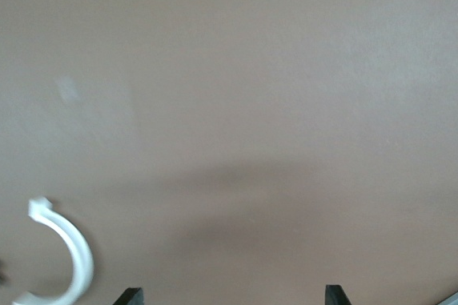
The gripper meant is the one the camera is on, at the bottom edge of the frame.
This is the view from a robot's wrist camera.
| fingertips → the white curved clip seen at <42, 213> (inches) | 16.4 |
